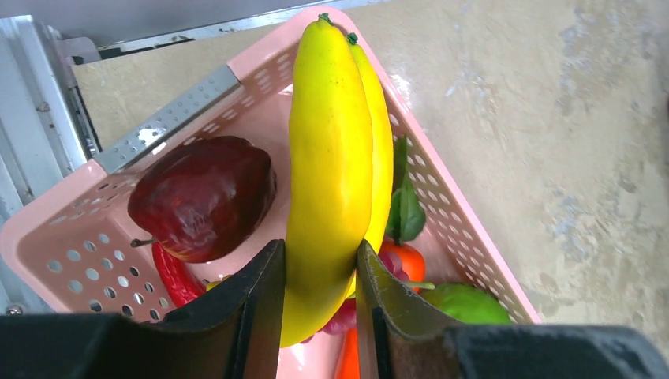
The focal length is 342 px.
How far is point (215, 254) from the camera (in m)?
0.200
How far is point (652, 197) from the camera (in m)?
0.332
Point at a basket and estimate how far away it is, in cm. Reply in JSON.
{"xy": [48, 229], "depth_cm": 17.7}
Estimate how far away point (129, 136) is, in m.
0.168
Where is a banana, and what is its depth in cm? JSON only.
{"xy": [331, 142], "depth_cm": 11.5}
